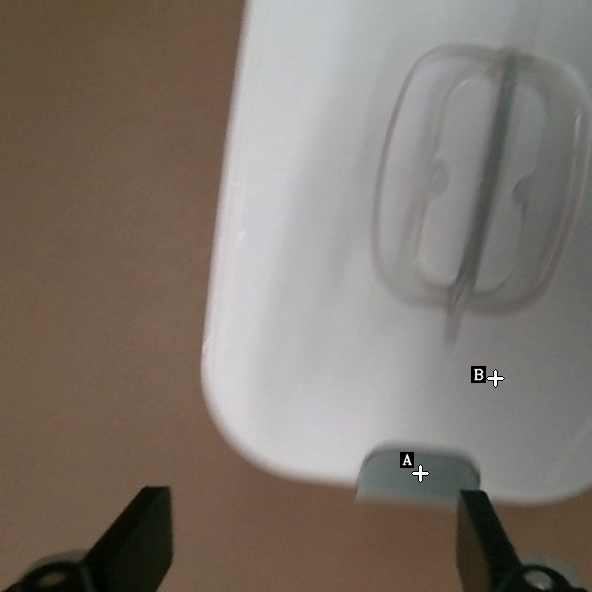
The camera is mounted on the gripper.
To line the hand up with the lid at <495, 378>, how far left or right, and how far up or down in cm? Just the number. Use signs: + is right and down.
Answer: 8.3, -0.8
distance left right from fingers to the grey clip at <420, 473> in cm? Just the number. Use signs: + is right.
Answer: 4.6
